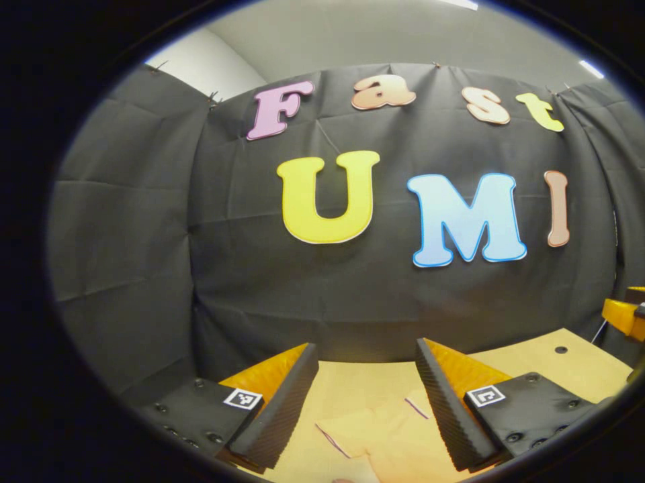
**From where the camera stands, is the surface at x=393, y=367 or the surface at x=238, y=334 closer?**
the surface at x=393, y=367

**Now find how far the surface at x=519, y=225 is from the surface at x=325, y=226. Roughly is fine.**
69 centimetres

**Find the distance between the surface at x=494, y=358 and the surface at x=238, y=334. Roughly is fine.**
99 centimetres

**Tell me the distance between the camera and the surface at x=494, y=358. Roughly is fine.**
45 centimetres

**How far does the camera sit from the surface at x=519, y=225? Roughly is fine.**
50 centimetres

**what is distance of the surface at x=381, y=251 to the camera
Roughly is fine.**
66 centimetres

**Kindly provide the distance between the surface at x=381, y=251 and the surface at x=432, y=112. Roughly is fine.**
72 centimetres

